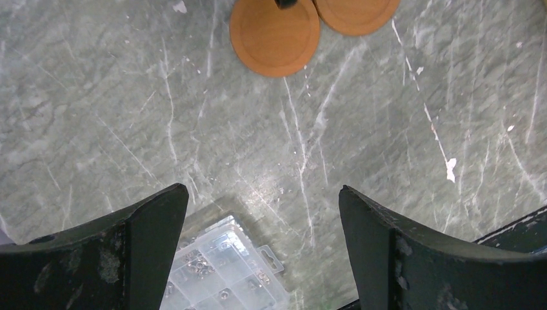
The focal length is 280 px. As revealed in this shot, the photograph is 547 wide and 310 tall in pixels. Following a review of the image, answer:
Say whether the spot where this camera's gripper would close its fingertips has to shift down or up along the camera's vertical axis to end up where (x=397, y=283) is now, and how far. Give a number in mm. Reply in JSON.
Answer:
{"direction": "down", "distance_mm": 19}

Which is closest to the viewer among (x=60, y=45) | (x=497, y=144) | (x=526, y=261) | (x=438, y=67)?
(x=526, y=261)

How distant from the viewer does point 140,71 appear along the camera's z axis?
285 millimetres

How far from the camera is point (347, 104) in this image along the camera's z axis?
0.311 meters

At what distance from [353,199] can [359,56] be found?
22.1 centimetres

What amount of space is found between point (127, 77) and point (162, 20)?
6.8 centimetres

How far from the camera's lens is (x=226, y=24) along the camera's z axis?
0.911 ft

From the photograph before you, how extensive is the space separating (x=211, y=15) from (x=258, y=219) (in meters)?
0.234

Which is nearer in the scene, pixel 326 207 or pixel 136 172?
pixel 136 172

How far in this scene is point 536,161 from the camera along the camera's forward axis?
35.1 cm

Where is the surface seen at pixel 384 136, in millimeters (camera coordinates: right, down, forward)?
(131, -24, 326)

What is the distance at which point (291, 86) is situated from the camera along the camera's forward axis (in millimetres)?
301

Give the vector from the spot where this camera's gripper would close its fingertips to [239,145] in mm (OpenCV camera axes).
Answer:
(-32, -30, 168)

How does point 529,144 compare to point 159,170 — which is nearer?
point 159,170

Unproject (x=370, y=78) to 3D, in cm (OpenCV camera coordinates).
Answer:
(10.7, -8.6, 30.4)

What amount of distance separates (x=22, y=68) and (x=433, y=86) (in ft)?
1.421

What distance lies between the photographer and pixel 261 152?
322 mm

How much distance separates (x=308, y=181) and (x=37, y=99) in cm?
30.6

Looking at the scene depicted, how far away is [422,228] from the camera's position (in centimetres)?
8.9

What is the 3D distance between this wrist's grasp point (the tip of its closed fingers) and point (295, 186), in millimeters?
193

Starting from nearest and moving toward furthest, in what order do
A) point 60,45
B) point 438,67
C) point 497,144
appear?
point 60,45
point 438,67
point 497,144

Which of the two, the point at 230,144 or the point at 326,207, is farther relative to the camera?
the point at 326,207

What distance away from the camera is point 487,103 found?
322mm

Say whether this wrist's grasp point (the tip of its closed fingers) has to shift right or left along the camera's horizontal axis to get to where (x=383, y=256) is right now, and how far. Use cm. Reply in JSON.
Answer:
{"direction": "right", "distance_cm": 4.2}

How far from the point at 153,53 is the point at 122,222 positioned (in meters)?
0.240

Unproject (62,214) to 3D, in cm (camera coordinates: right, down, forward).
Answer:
(-25.1, 6.9, 32.9)

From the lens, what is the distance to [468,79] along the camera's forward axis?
1.019 feet
